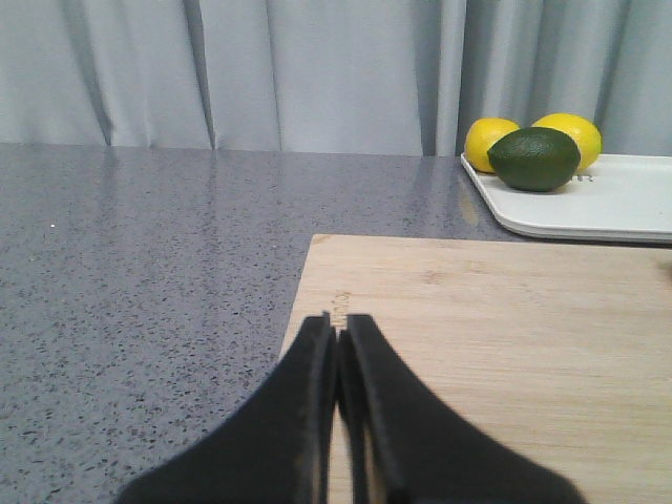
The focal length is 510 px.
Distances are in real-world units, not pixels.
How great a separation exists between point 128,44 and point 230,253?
0.386 metres

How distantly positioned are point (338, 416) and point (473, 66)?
2.027 feet

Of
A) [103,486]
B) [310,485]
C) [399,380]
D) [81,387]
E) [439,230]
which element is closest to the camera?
[310,485]

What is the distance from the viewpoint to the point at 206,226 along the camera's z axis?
43.1cm

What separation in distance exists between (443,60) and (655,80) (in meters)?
0.276

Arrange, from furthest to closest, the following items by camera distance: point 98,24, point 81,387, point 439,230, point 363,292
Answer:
point 98,24, point 439,230, point 363,292, point 81,387

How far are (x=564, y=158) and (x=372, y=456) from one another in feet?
1.593

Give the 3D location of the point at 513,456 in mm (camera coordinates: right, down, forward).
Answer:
(23, 29, 66)

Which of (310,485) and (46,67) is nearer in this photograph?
(310,485)

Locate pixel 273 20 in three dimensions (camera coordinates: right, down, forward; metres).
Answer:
(-0.075, -0.247, 0.615)

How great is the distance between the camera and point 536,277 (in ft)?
1.047

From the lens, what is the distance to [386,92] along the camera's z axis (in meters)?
0.651

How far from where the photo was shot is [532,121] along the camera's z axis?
0.706 meters

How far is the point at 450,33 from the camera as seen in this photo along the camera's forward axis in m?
0.624

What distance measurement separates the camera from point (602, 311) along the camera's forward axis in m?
0.283

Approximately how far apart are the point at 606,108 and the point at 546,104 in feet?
0.274

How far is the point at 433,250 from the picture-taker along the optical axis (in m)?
0.352

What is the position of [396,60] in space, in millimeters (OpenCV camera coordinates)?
(73, -207, 635)

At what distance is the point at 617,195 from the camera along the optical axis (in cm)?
52.5

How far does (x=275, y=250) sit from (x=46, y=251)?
0.165 meters

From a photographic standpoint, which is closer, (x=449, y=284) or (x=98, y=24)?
(x=449, y=284)

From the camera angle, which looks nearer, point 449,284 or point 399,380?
point 399,380

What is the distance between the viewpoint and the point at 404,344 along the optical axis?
0.247m
